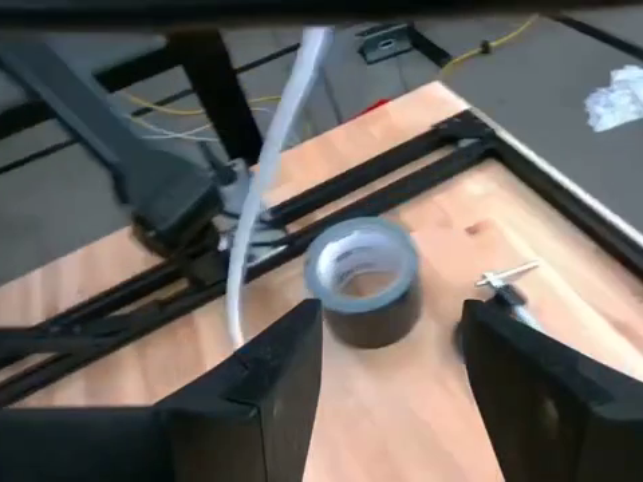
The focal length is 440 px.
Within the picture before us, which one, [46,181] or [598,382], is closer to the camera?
[598,382]

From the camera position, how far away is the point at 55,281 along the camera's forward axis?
0.589 m

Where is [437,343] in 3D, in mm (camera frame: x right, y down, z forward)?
(110, 97, 400)

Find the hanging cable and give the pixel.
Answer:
[268, 161]

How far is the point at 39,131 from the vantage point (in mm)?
2500

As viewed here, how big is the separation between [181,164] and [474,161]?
1.118 feet

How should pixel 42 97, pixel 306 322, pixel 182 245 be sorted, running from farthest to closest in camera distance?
pixel 182 245, pixel 42 97, pixel 306 322

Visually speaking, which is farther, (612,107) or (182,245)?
(612,107)

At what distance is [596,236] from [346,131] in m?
0.359

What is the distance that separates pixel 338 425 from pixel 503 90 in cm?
183.0

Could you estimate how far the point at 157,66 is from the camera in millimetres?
692

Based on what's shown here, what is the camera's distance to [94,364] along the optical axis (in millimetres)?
489

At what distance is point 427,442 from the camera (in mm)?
350

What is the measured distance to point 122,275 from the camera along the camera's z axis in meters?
0.563

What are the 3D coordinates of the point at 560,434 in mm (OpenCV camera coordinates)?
(36, 29, 62)

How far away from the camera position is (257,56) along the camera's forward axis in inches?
100.00

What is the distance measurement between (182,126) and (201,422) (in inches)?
91.27

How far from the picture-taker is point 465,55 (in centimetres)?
202.4
